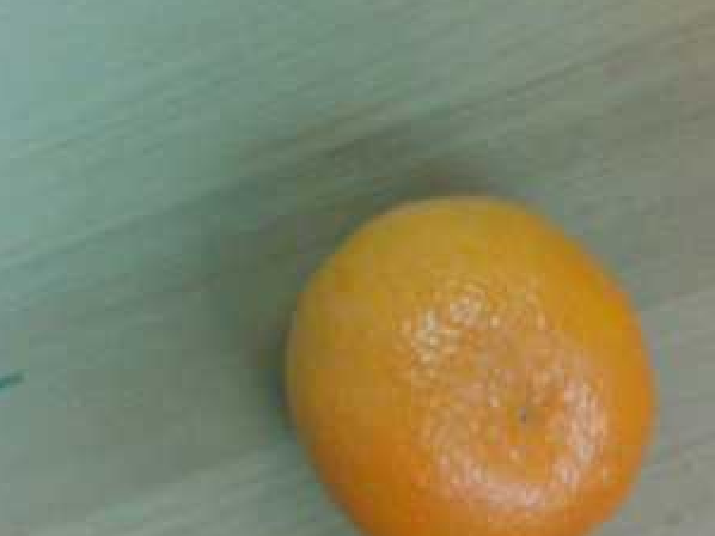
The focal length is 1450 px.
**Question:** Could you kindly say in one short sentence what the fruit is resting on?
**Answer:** The fruit is resting on a surface with a wood-grain look.

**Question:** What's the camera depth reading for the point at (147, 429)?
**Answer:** 9.1 inches.

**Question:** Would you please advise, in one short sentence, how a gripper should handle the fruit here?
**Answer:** Grip it gently around its sides so the peel isn't bruised and it doesn't roll away.

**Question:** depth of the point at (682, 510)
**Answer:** 9.6 inches.

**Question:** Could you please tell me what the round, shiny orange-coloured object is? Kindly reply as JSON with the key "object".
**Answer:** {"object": "tangerine"}

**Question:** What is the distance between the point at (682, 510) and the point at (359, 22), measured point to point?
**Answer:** 3.7 inches.

